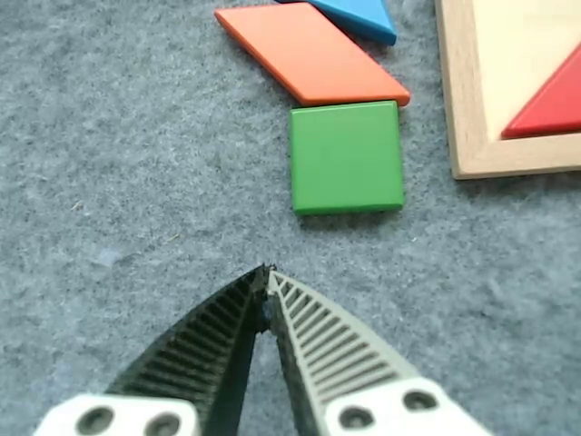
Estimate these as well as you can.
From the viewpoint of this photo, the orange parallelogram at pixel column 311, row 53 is 14 cm away.
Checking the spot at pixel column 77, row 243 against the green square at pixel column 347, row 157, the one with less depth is the green square at pixel column 347, row 157.
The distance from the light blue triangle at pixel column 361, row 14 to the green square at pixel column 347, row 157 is 5 cm.
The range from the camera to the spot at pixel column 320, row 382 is 8 cm.
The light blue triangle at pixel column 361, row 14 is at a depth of 14 cm.
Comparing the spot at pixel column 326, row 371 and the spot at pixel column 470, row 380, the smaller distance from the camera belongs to the spot at pixel column 326, row 371.
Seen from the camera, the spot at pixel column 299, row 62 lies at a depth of 14 cm.
